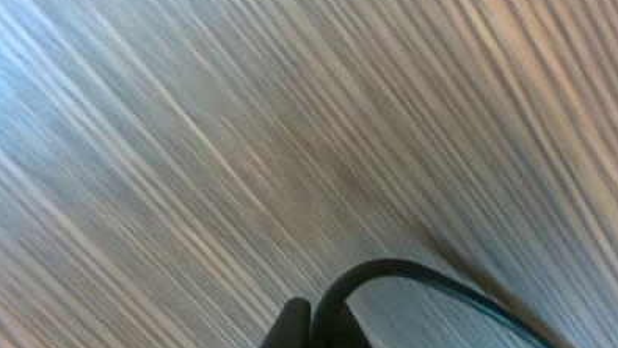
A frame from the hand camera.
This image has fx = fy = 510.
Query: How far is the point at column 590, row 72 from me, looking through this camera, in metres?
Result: about 0.101 m
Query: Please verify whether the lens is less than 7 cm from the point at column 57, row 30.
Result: no
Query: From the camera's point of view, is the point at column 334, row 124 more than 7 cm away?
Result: yes
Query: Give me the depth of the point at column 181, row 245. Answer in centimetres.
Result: about 11.3 cm
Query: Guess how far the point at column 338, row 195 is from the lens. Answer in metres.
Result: about 0.109 m
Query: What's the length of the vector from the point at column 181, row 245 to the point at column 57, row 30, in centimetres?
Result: about 5.1 cm
